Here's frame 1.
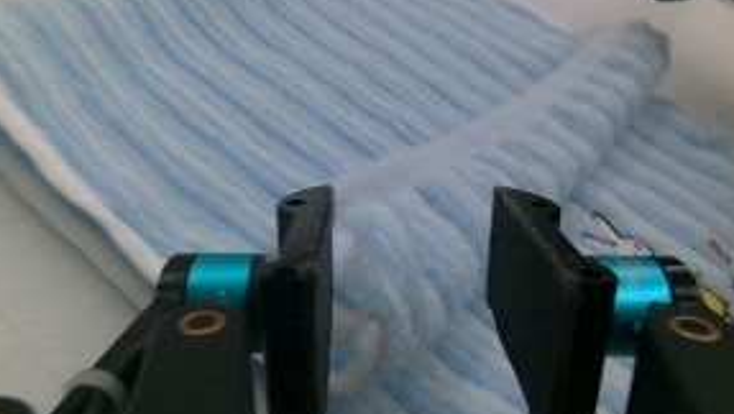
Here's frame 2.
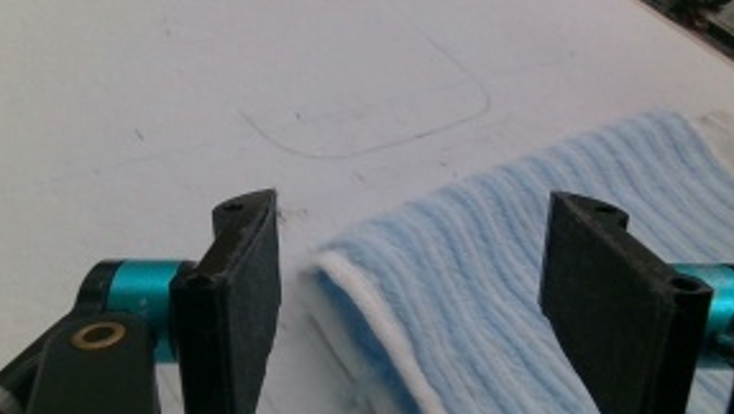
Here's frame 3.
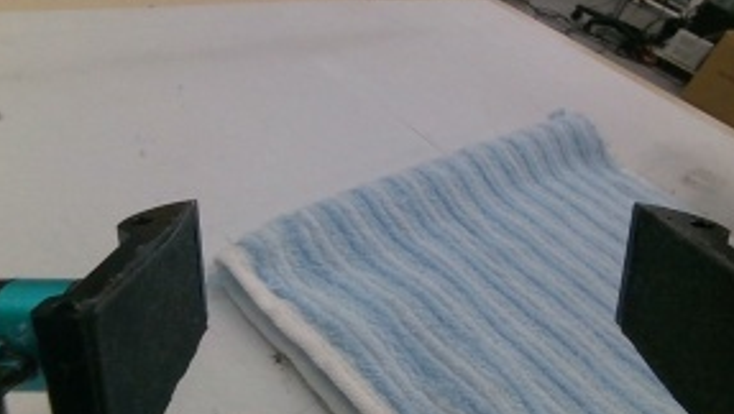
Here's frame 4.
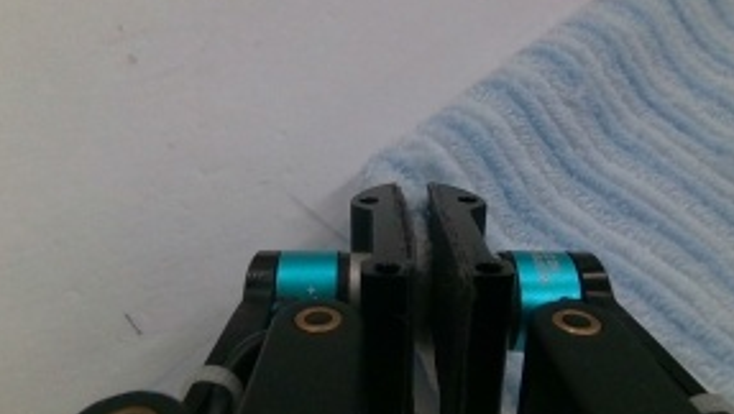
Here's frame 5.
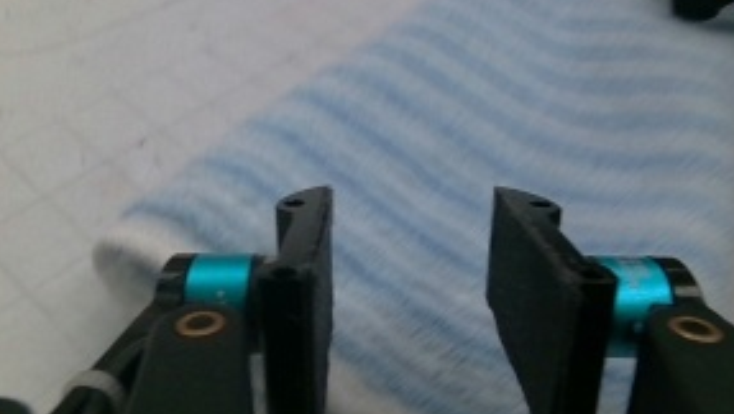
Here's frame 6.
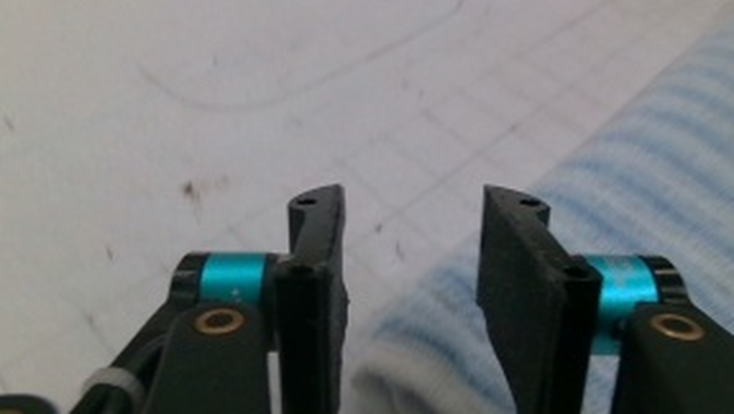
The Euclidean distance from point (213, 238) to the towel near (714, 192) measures 0.158 m.
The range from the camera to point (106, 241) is 0.137 m.
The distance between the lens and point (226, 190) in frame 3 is 0.228 m.
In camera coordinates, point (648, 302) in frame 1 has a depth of 0.078 m.
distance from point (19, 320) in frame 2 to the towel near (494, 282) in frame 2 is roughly 0.143 m
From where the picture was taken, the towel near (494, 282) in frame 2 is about 0.194 m away.
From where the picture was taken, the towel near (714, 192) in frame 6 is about 0.181 m away.
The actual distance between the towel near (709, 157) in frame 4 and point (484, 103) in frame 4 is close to 0.065 m.
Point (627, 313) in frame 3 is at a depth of 0.102 m.
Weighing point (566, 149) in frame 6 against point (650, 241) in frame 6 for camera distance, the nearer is point (650, 241) in frame 6.
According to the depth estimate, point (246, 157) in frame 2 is 0.204 m from the camera.
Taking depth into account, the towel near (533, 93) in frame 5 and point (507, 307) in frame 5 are 0.132 m apart.
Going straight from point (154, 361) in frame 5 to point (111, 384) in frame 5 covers 0.008 m.
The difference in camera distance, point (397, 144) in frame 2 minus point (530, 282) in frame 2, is 0.040 m.
